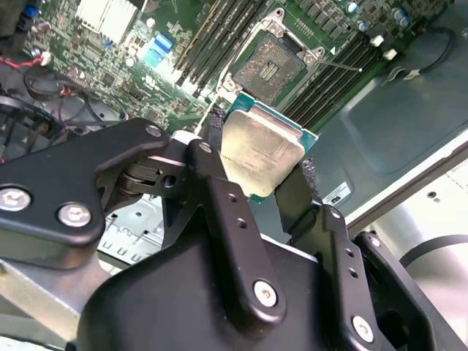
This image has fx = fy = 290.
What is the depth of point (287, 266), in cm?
8.4
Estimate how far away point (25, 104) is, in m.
0.252
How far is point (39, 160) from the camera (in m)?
0.069
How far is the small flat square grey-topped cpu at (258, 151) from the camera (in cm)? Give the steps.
Physical size ≈ 4.2 cm
Edge pixels: (222, 126), (290, 172)
Apparent size = √((290 − 222)² + (172 − 126)²) = 82 px
Depth = focal length × physical size ÷ apparent size = 290 × 4.2 ÷ 82 = 14.9 cm
